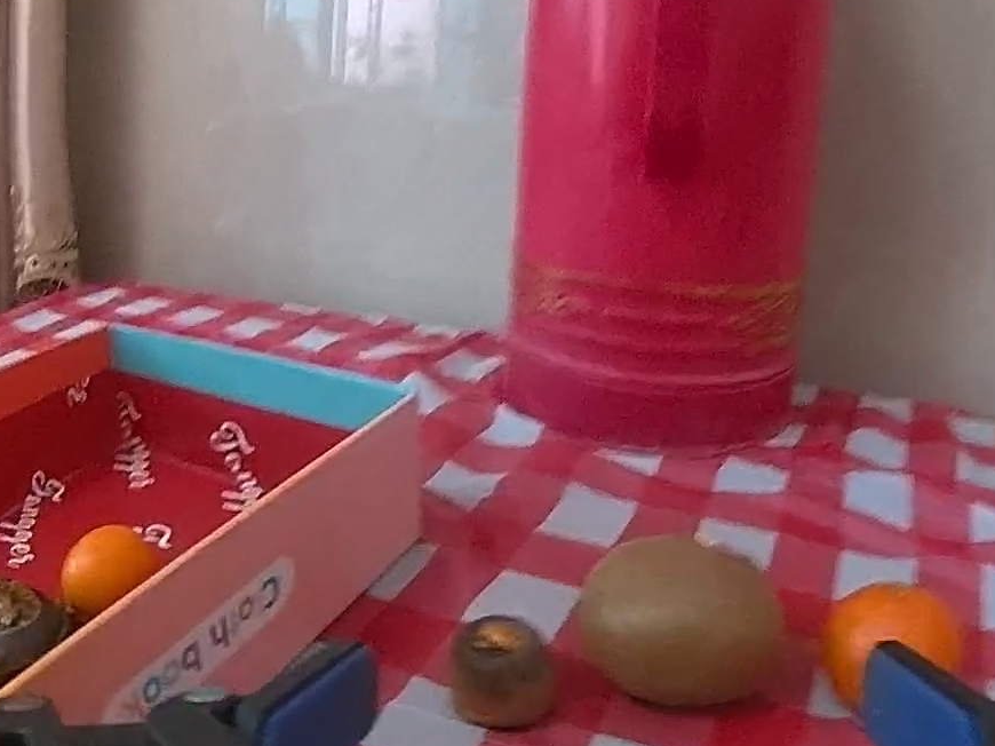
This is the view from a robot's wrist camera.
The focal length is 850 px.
If this photo were flipped vertically, top to bottom, would the kiwi @ x=681, y=635 be on the right or left side of the small brown fruit @ x=503, y=669?
A) right B) left
A) right

Which side of the small brown fruit @ x=503, y=669, left or right, should a spoon go if it must sit between the small brown fruit @ x=503, y=669 and the kiwi @ x=681, y=635 in the picture?
A) left B) right
B) right

